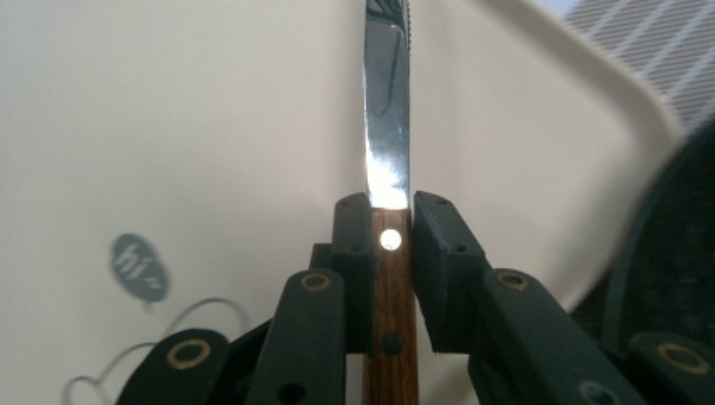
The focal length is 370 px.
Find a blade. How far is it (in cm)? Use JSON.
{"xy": [385, 68], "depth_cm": 9.9}
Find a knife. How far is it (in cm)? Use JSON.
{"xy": [390, 361], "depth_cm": 8.5}
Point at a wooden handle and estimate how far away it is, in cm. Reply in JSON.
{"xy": [390, 388], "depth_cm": 8.4}
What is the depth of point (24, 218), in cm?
15.3
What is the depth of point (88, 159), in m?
0.156
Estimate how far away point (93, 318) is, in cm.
14.1
